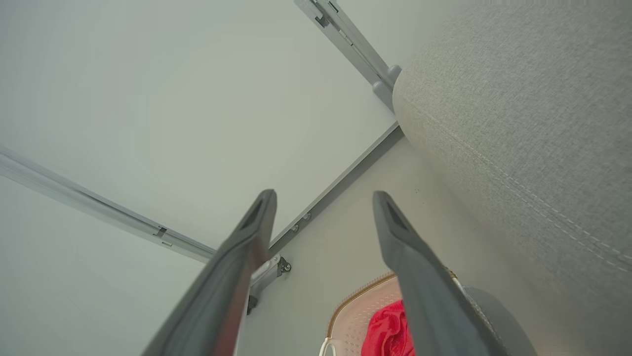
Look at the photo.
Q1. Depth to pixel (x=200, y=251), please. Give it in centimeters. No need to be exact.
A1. 102 cm

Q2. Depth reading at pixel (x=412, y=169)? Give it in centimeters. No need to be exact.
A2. 79 cm

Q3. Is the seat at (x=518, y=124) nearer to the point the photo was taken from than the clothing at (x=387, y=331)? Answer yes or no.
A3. Yes

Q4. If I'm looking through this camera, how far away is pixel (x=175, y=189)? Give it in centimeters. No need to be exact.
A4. 92 cm

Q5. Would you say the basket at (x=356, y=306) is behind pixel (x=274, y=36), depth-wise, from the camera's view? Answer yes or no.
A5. No

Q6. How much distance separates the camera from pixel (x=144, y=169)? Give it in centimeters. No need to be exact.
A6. 87 cm

